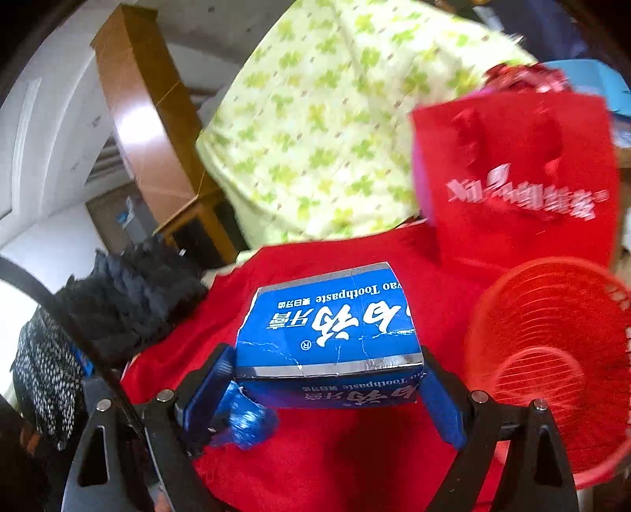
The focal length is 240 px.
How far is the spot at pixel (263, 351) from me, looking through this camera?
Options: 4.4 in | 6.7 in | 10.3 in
4.4 in
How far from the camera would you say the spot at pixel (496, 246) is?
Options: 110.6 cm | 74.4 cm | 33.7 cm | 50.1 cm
33.7 cm
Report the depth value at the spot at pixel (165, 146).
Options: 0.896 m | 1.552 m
0.896 m
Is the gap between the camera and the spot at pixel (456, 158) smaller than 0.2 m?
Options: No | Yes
No
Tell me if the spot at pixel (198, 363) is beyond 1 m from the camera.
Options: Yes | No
No
